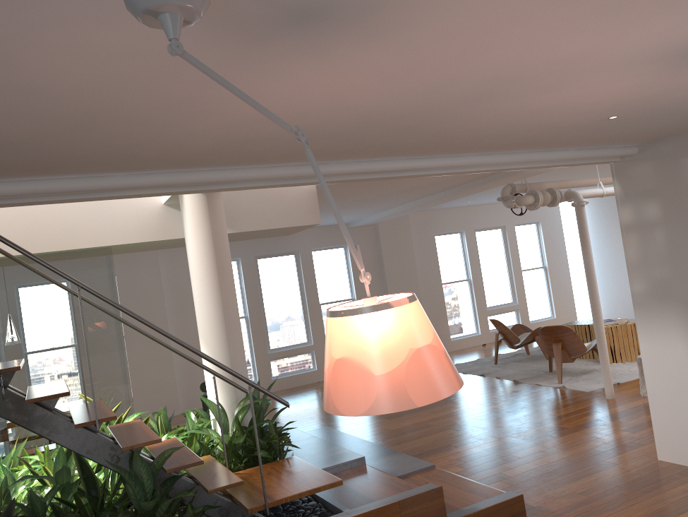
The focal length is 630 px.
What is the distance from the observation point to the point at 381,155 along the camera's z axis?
348 cm

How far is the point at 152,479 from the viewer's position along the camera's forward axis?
320cm

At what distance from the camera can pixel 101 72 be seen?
67.2 inches

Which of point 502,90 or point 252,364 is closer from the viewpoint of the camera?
point 502,90

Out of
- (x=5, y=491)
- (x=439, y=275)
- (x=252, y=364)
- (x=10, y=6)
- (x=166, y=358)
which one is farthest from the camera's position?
(x=439, y=275)

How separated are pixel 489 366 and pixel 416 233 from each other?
3.36 m

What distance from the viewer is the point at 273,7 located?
1.47 m

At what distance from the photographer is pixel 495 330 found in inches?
505

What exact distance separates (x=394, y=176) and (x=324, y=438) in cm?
340

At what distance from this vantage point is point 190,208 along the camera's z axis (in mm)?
4752

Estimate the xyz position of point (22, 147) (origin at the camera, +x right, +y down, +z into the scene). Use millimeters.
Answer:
(-1178, -407, 2299)

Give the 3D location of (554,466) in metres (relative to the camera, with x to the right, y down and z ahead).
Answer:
(1.66, 1.63, 4.90)

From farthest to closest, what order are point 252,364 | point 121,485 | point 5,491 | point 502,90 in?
point 252,364 > point 121,485 > point 5,491 > point 502,90

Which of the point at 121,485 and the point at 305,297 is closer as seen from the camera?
the point at 121,485

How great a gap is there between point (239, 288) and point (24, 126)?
867cm

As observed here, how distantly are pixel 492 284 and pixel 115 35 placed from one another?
12065mm

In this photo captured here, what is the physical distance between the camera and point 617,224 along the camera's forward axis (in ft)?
43.0

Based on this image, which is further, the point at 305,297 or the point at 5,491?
the point at 305,297

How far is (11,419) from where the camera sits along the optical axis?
10.5ft

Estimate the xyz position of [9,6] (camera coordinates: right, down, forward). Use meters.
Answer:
(-0.69, -0.52, 1.29)

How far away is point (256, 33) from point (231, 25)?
0.09m

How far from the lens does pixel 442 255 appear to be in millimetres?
12527

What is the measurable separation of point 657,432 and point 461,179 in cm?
388
